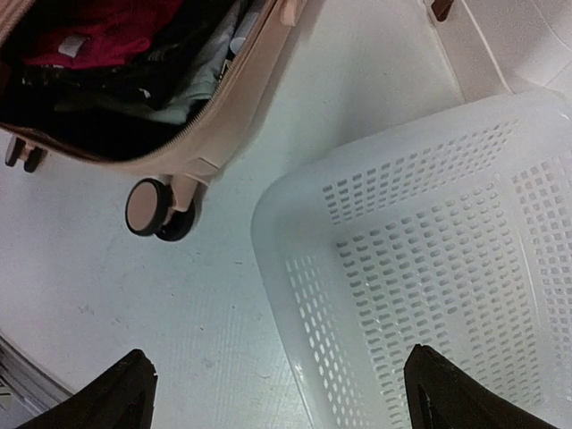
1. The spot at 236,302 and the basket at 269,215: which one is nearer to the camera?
The basket at 269,215
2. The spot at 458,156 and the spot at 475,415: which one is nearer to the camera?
The spot at 475,415
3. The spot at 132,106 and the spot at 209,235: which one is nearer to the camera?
The spot at 132,106
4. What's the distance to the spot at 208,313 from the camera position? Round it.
29 cm
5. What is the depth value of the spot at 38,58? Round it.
24 cm
